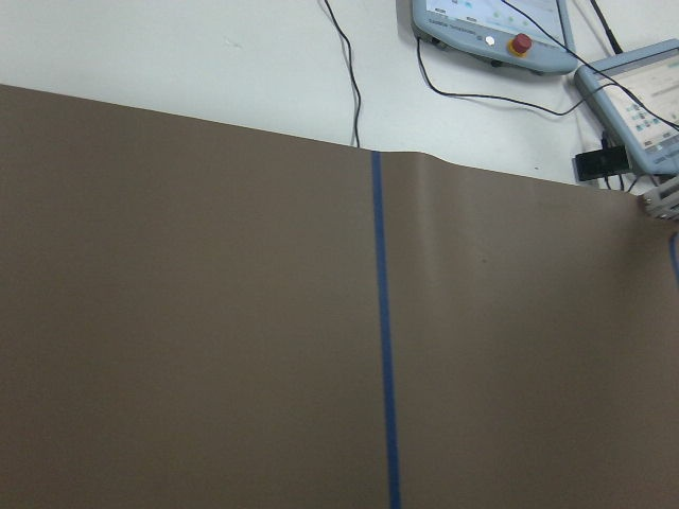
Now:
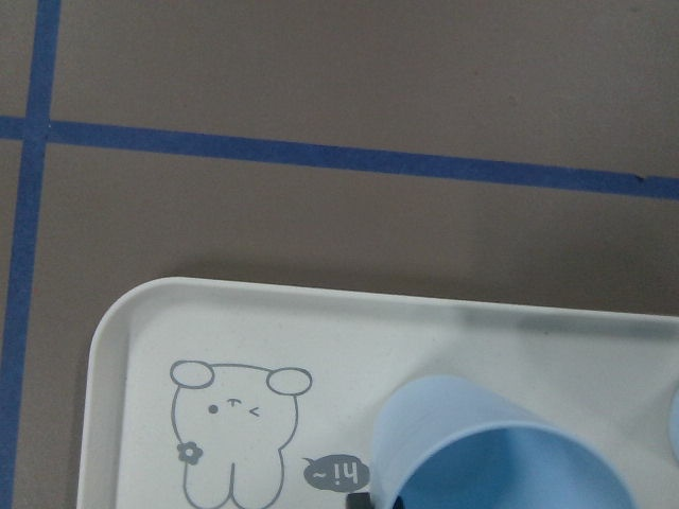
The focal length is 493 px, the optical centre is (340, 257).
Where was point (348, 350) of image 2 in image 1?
out of view
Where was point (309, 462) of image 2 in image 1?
out of view
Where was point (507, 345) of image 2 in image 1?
out of view
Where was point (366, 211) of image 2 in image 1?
out of view
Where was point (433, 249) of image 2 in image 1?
out of view
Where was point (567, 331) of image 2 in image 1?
out of view
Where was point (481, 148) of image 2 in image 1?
out of view
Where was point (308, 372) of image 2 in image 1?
out of view
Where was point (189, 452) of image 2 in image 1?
out of view
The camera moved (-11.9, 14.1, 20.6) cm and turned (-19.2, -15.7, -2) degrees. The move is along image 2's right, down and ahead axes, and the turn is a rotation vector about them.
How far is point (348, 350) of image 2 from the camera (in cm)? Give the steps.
In image 1: out of view, so can't triangulate
Depth: about 21.1 cm
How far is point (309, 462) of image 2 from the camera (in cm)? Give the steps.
In image 1: out of view, so can't triangulate
Depth: about 20.9 cm
